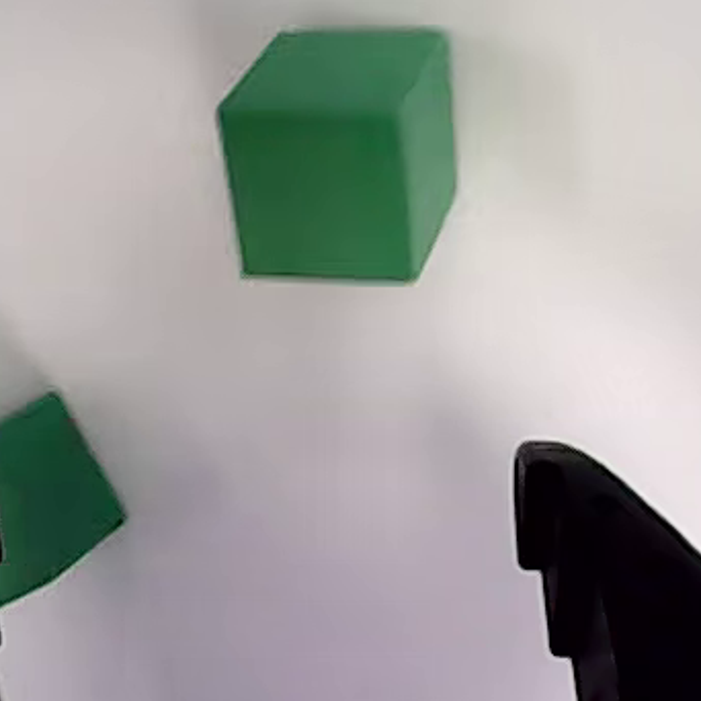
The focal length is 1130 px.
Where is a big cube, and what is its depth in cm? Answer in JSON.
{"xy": [337, 150], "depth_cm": 11.7}
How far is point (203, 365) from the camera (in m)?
0.15
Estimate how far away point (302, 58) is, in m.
0.12
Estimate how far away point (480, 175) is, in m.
0.14
